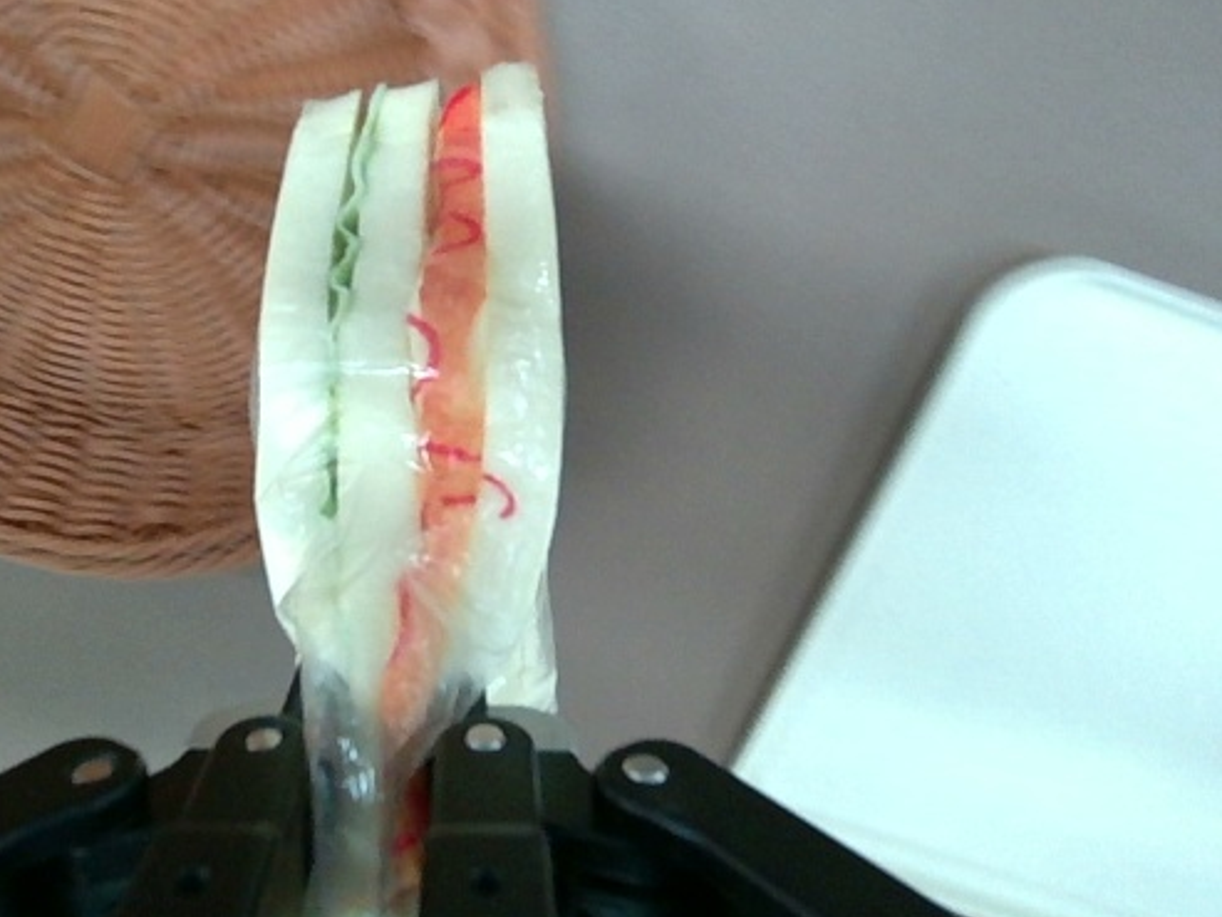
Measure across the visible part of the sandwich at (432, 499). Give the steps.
Physical size ≈ 4.4 cm
Edges: (256, 499), (556, 499)
Size in pixels = 556 − 256 = 300 px
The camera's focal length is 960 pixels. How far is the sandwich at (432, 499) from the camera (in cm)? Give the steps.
Distance = focal length × physical size / size in pixels = 960 × 4.4 / 300 = 14.1 cm
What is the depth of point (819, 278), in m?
0.334
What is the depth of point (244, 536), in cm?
31.9
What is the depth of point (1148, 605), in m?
0.362
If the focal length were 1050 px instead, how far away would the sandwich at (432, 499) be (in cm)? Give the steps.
Distance = focal length × physical size / size in pixels = 1050 × 4.4 / 300 = 15.4 cm
